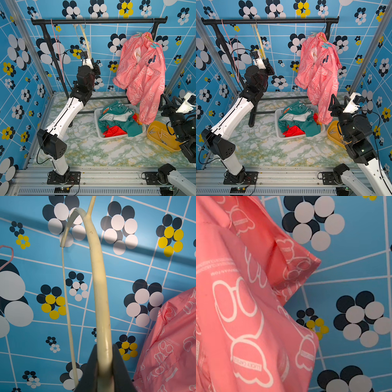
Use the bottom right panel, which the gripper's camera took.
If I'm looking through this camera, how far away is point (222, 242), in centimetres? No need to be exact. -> Approx. 17 cm
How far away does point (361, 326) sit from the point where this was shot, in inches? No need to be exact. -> Approx. 27 in
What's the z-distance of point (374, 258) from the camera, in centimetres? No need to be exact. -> Approx. 64 cm
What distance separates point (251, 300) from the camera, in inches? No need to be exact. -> Approx. 7 in
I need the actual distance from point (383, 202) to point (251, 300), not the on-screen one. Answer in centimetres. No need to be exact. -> Approx. 52 cm
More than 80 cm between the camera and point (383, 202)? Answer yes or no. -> No
